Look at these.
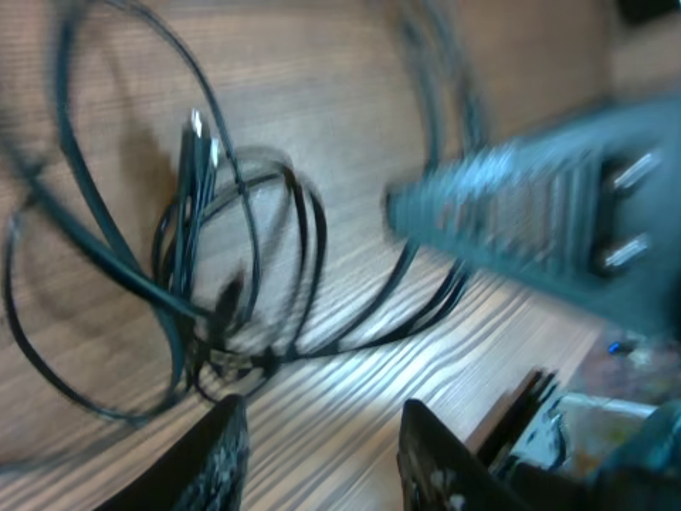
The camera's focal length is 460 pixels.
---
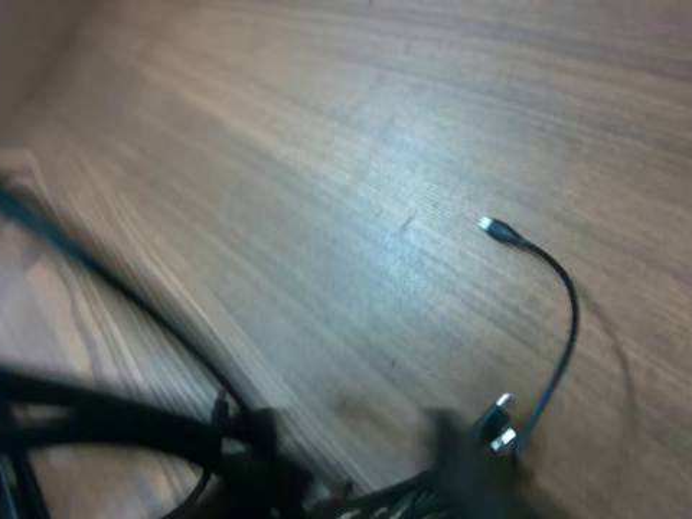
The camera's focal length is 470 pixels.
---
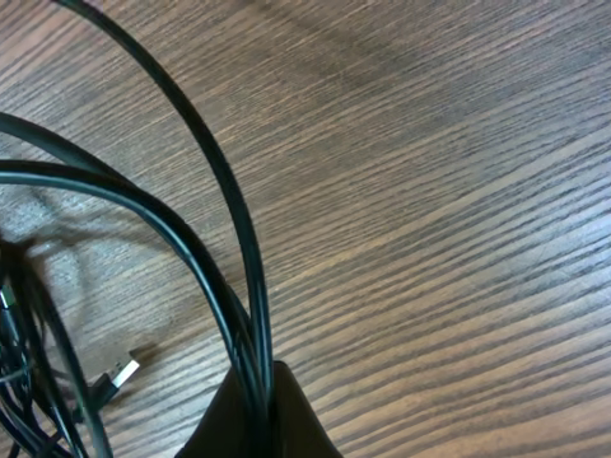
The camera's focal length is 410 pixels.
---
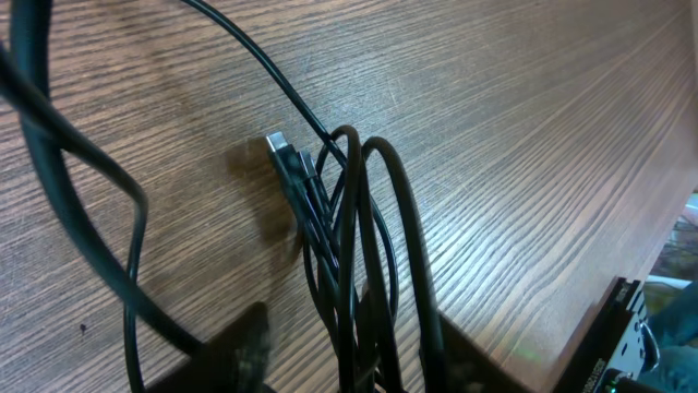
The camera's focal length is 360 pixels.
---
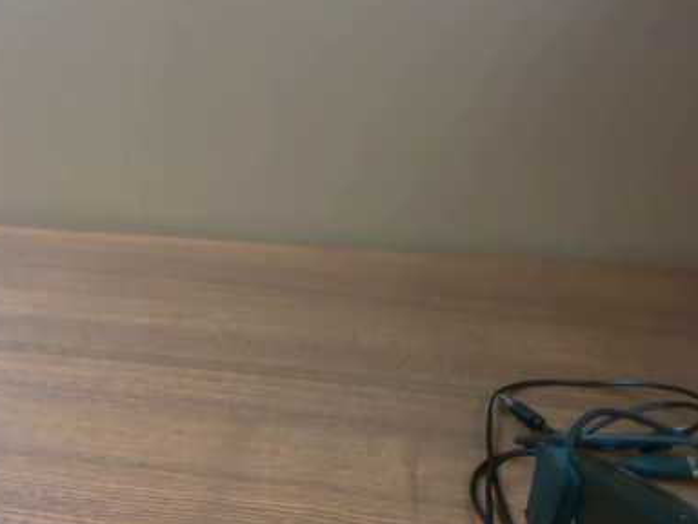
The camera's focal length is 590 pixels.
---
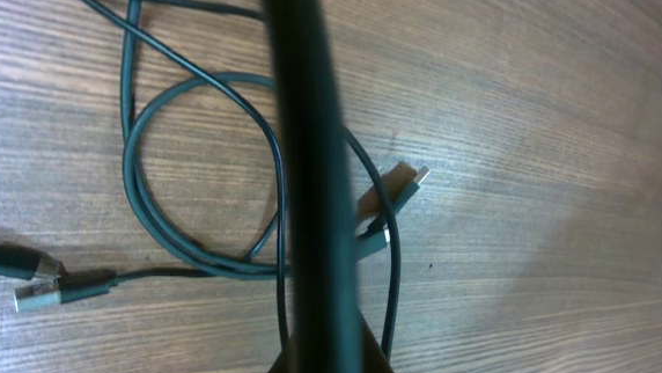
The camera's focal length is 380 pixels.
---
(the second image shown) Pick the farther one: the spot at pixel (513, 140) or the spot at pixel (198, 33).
the spot at pixel (198, 33)
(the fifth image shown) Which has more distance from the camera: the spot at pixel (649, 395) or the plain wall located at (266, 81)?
the plain wall located at (266, 81)
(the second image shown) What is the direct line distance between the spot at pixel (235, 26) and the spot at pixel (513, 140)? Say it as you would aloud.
three hundred fifty-four millimetres
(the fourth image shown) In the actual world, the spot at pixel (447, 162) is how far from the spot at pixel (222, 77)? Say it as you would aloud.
one hundred forty-three millimetres
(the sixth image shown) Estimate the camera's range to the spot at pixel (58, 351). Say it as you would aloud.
one hundred fifty-six millimetres
